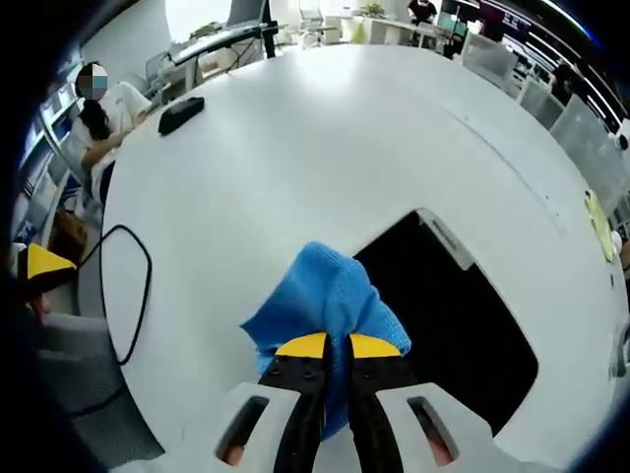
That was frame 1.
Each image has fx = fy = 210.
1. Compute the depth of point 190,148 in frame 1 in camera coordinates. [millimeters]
223 mm
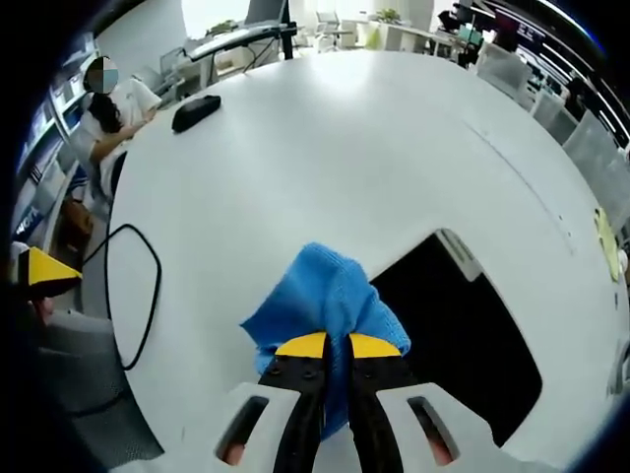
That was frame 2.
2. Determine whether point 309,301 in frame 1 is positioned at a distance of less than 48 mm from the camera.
no
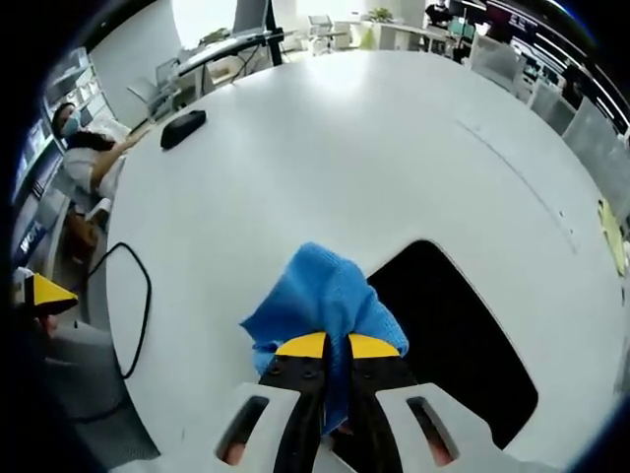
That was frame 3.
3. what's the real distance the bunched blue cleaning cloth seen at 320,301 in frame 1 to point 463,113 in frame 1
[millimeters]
403 mm
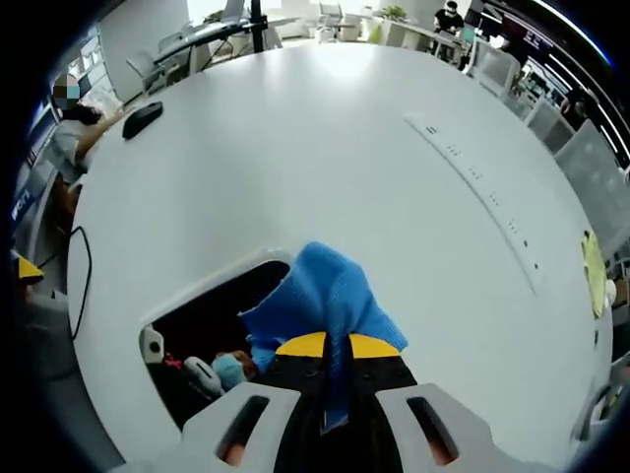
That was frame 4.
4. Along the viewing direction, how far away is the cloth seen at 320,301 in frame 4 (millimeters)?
112 mm
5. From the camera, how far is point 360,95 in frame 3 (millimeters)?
281 mm
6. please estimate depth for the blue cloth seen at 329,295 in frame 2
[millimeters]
112 mm
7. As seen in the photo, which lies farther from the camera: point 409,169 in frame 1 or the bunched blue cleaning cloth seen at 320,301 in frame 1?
point 409,169 in frame 1
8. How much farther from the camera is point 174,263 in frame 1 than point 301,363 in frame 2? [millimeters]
76 mm
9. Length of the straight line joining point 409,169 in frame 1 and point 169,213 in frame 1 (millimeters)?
261 mm
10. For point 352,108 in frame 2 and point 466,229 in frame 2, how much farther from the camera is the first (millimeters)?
89 mm
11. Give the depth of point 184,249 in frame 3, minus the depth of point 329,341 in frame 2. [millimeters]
66 mm
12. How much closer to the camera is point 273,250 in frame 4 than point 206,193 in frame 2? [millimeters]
36 mm
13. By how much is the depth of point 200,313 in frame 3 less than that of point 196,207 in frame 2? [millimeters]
40 mm
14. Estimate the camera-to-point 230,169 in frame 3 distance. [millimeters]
213 mm
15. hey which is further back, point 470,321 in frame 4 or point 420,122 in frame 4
point 420,122 in frame 4
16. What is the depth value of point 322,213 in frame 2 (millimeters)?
174 mm
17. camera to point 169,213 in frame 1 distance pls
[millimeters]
177 mm
